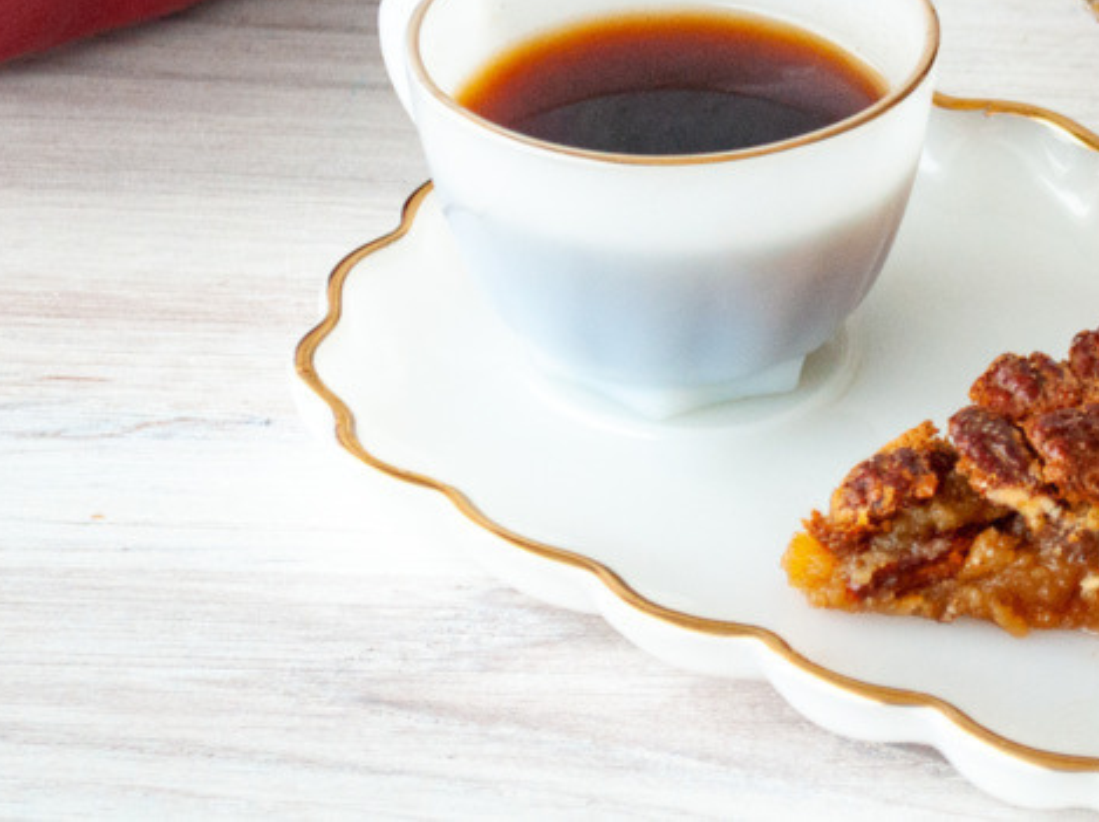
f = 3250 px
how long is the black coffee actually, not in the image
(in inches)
Approx. 2.4 inches.

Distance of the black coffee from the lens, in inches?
Approx. 18.1 inches.

